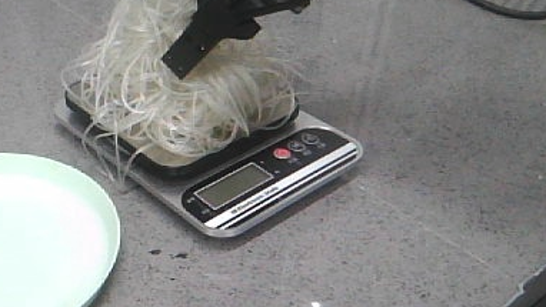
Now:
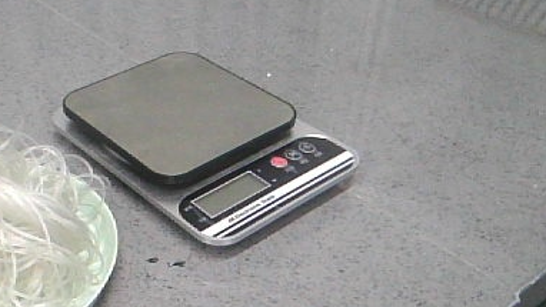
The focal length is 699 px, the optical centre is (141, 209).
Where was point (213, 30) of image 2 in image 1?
hidden
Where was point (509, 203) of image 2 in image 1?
[513, 195]
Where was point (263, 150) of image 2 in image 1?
[266, 142]
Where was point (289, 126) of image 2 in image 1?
[292, 117]
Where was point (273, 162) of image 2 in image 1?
[276, 153]
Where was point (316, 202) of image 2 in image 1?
[319, 193]
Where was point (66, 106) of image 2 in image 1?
[68, 97]
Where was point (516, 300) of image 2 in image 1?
[520, 292]
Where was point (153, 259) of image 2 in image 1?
[156, 250]
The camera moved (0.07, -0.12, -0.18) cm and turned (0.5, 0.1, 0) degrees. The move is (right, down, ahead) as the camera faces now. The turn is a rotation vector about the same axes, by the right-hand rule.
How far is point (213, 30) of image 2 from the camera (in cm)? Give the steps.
Match in image 1: hidden, so can't triangulate
Depth ≈ 71.6 cm
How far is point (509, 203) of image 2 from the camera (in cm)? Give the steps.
Match in image 1: (513, 195)
Lens distortion: small
Corrected for the turn = (513, 195) rotated by (-0.5, -0.1, 0) degrees = (511, 201)
Shift in x = 511 - 509 = 2 px, too small to triangulate
Depth ≈ 48.5 cm
